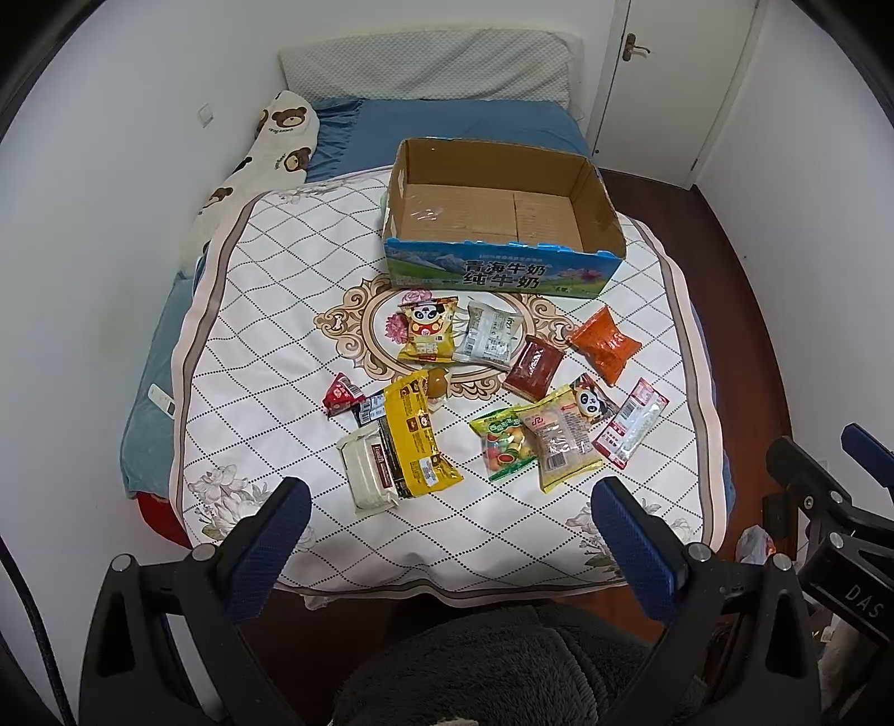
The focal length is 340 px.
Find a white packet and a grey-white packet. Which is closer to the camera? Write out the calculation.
White packet: pixel (366, 475), depth: about 37.4 cm
Grey-white packet: pixel (488, 338), depth: about 41.4 cm
Comparison: 37.4 < 41.4
Answer: white packet
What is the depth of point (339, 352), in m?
0.411
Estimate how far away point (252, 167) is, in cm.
96.3
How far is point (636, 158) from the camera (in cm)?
161.5
